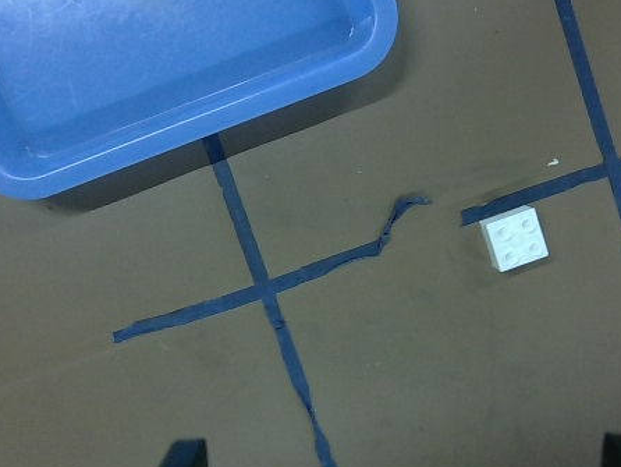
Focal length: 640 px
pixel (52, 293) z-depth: 0.421 metres
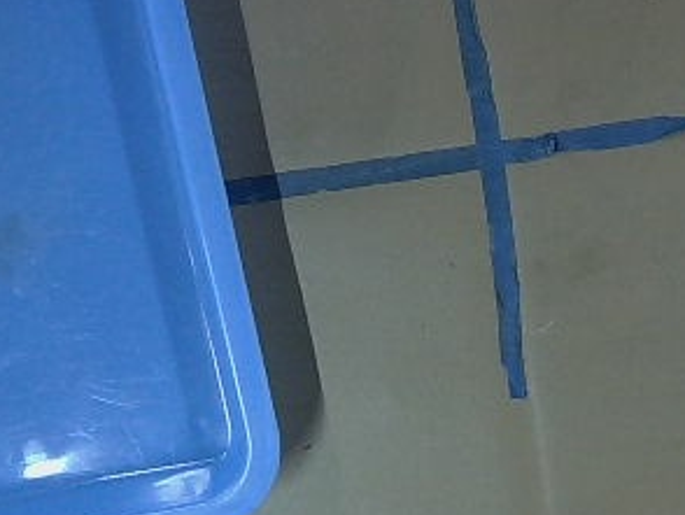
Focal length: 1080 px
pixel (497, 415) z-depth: 0.444 metres
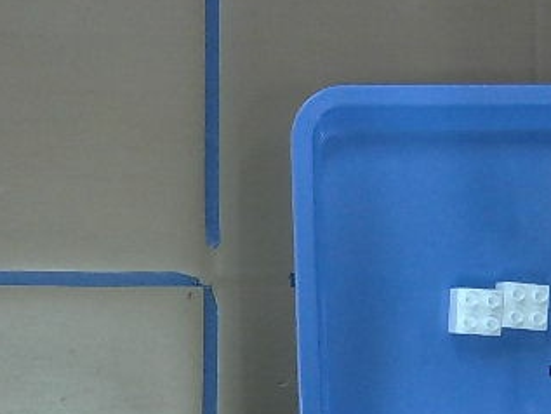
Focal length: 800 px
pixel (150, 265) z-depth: 0.562 metres
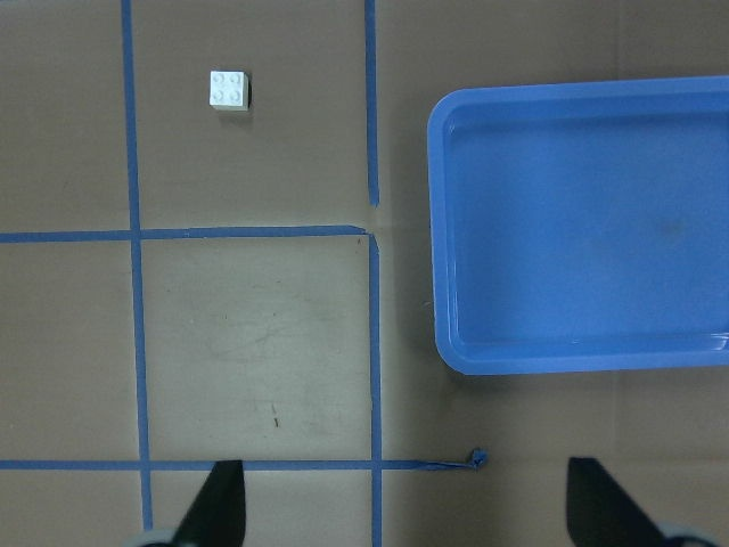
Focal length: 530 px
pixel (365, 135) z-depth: 0.519 metres
